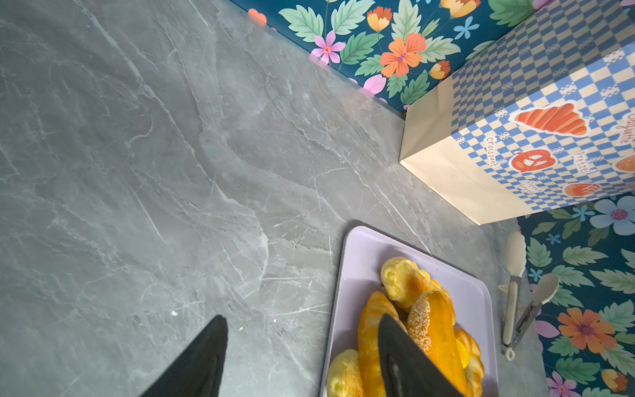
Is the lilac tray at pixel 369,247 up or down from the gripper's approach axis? down
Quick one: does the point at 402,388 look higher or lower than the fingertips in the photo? lower
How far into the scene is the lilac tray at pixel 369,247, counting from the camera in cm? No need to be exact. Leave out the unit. 35
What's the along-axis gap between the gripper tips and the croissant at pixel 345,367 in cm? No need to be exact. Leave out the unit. 8
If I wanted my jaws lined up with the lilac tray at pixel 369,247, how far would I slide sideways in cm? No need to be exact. right: 10
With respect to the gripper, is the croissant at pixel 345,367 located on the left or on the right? right
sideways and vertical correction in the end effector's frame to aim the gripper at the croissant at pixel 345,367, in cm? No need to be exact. right: 5, down: 19
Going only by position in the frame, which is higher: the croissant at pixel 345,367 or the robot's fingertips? the robot's fingertips
